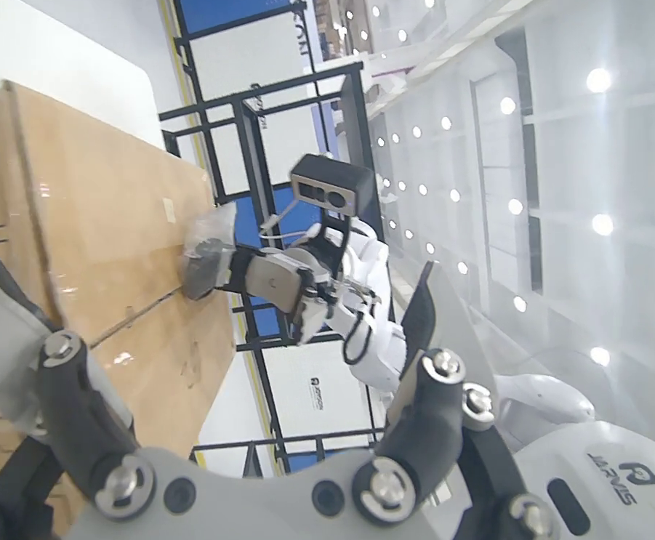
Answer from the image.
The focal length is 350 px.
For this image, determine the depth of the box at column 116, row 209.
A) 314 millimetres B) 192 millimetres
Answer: B)
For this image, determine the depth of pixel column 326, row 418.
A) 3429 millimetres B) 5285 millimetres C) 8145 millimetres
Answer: A)
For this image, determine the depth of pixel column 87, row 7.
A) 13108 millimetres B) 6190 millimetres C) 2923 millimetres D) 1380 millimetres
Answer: D)
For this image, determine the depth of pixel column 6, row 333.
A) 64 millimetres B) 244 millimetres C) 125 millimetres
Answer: A)
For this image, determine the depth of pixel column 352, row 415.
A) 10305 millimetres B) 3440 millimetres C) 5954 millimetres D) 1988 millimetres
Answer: B)
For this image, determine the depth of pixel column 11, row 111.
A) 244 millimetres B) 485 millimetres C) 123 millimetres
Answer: C)
